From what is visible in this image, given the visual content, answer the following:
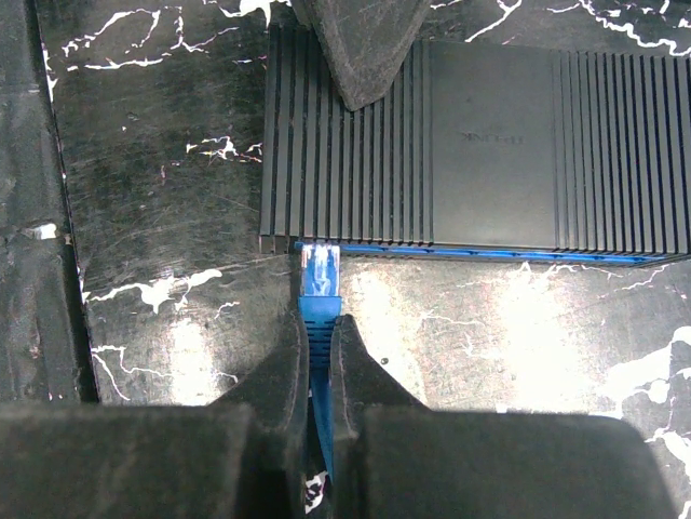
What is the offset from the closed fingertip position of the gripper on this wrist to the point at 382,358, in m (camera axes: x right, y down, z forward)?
(0.026, 0.014, 0.008)

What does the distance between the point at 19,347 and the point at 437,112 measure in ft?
0.495

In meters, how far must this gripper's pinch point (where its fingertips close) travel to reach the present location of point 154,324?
0.048

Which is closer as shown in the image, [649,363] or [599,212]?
[599,212]

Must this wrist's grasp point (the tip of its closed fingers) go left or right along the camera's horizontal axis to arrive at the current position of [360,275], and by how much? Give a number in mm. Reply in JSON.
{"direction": "right", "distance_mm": 18}

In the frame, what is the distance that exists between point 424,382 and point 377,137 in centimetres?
8.1

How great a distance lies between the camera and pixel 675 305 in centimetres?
17.3

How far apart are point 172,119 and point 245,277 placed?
0.198 feet

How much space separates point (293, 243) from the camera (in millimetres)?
143

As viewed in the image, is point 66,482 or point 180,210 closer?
point 66,482

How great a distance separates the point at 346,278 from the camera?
159 millimetres

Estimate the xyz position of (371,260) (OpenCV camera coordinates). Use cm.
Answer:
(0.9, 0.0, 16.1)

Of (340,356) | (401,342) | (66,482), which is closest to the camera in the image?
(66,482)

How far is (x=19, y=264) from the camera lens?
5.84 inches

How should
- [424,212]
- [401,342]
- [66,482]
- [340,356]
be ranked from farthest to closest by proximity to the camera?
1. [401,342]
2. [424,212]
3. [340,356]
4. [66,482]

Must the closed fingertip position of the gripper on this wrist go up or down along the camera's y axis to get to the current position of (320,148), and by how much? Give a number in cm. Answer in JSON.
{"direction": "up", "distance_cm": 5.2}

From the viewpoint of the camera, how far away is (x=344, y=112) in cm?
14.0

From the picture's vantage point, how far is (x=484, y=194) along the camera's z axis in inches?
5.55

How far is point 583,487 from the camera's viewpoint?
0.031m

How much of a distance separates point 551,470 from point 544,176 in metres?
0.129

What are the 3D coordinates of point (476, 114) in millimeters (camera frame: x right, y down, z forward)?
(40, -44, 144)

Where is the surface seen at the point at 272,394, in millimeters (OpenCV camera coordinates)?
(-13, 24, 83)

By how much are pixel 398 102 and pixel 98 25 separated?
0.360 ft

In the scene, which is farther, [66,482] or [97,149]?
[97,149]

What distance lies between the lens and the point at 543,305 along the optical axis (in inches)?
6.57

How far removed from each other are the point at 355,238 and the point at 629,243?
8.6cm

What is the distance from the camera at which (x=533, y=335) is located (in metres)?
0.165
